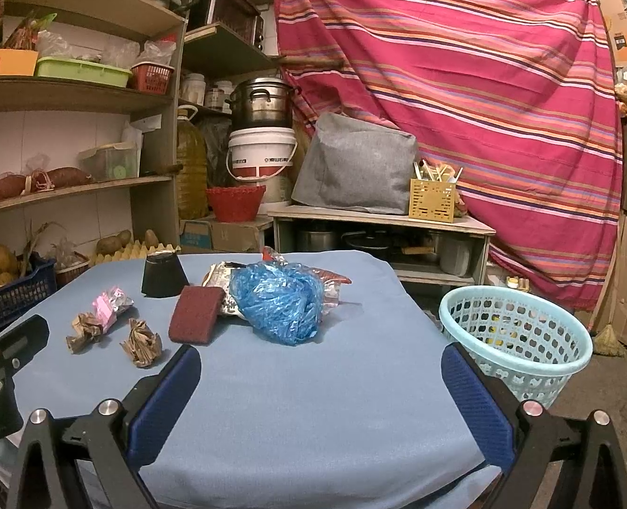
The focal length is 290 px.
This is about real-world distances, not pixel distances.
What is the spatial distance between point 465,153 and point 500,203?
268 mm

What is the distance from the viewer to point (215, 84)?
1.23 m

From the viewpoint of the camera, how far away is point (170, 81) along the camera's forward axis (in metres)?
0.82

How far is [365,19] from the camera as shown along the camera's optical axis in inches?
39.59

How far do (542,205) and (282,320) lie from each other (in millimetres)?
1304

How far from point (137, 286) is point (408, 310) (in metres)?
0.49

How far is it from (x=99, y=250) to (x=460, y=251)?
1273mm

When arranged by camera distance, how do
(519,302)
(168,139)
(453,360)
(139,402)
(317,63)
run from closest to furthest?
1. (139,402)
2. (453,360)
3. (519,302)
4. (168,139)
5. (317,63)

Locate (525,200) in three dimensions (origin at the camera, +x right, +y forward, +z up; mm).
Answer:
(938, 1025, 252)

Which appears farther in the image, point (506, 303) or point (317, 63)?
point (317, 63)

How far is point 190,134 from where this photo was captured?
1048 millimetres

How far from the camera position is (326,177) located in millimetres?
1088

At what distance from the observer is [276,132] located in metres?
1.12

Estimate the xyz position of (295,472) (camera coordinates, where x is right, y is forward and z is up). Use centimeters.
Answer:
(-1.3, 16.2, -15.3)

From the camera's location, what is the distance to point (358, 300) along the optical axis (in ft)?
1.46

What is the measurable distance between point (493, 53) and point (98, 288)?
5.308 feet

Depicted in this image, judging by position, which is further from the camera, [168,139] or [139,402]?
[168,139]

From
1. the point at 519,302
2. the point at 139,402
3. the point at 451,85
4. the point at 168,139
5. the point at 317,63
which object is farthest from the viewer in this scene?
the point at 317,63

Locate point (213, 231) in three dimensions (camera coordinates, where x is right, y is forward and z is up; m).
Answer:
(-0.346, 0.960, 0.082)

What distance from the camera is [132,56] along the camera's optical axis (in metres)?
0.65

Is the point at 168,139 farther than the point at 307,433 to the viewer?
Yes

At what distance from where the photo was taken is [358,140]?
96.4 cm

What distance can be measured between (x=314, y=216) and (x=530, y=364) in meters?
0.80
